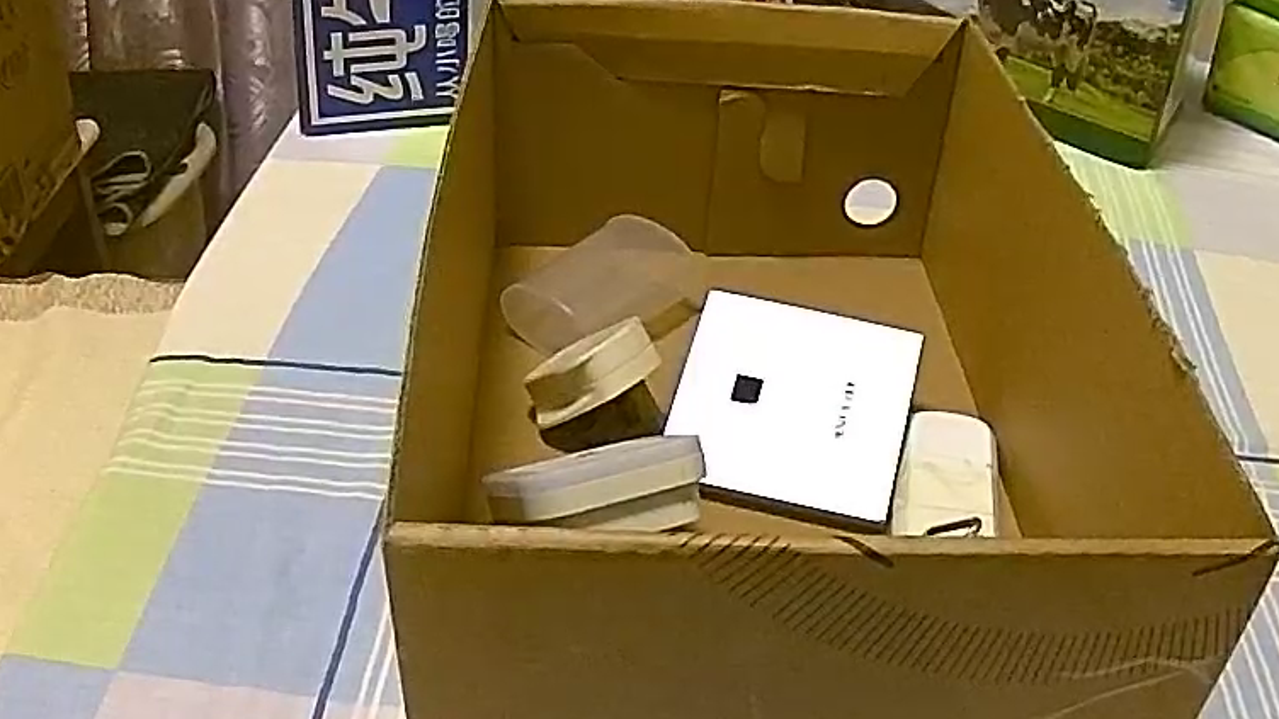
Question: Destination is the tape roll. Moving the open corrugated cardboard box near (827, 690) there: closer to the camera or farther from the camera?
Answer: farther

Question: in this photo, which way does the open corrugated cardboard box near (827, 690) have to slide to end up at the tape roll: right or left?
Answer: left

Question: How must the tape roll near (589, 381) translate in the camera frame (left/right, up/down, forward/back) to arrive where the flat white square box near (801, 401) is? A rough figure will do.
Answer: 8 cm to the right, then 1 cm down, then 2 cm forward

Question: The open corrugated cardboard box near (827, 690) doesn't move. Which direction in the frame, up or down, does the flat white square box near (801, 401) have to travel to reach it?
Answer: down

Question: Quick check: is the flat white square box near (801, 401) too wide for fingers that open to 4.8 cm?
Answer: yes

